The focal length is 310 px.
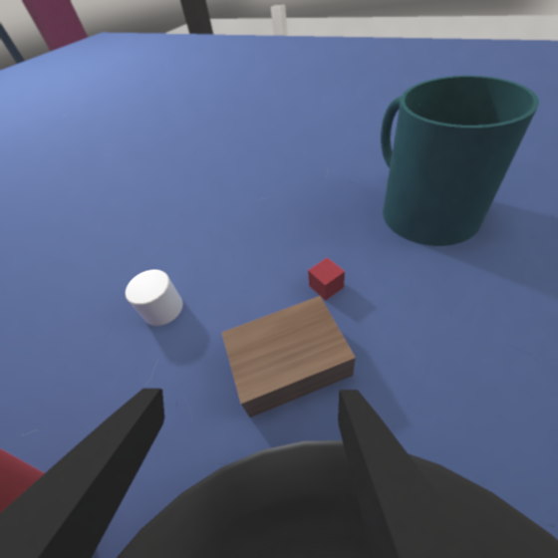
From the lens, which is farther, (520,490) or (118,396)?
(118,396)

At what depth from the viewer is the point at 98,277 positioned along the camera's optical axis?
0.311 m

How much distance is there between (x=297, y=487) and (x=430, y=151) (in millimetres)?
232

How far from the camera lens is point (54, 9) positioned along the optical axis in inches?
67.24

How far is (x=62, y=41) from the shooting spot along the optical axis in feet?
5.853

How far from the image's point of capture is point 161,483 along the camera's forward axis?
0.189 metres

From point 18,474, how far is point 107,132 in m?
0.556

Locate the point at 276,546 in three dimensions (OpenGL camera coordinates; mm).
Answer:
(-1, -134, -157)

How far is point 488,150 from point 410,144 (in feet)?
0.169

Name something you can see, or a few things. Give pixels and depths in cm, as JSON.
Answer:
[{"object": "mug", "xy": [450, 158], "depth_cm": 22.2}, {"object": "block", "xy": [287, 356], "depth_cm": 20.2}, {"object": "cylinder", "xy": [154, 297], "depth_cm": 24.2}]

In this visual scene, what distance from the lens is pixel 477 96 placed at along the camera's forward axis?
0.259m

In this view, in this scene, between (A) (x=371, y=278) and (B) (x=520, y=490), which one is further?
(A) (x=371, y=278)

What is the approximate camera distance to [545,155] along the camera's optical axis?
347mm

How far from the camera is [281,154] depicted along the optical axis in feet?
1.376

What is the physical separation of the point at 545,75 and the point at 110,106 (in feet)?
2.471

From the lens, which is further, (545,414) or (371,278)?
(371,278)

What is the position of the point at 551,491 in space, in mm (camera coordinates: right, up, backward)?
(143, -111, -164)

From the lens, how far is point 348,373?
210 mm
